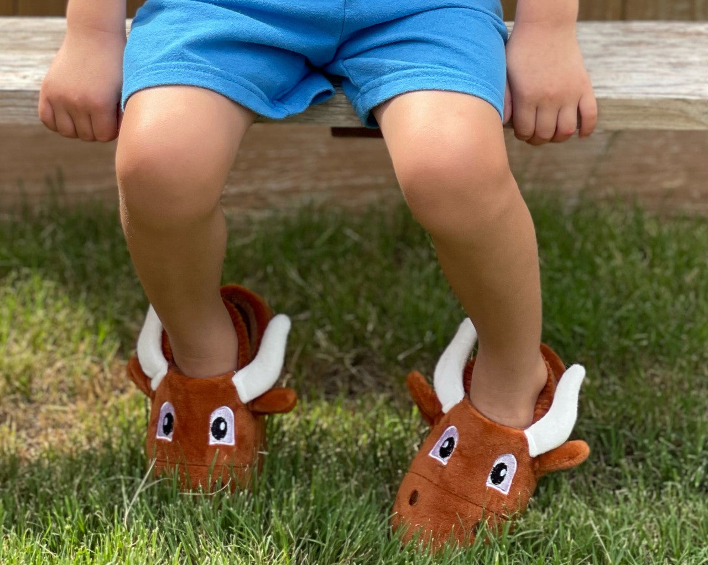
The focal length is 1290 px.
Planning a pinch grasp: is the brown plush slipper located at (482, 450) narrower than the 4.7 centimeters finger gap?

no

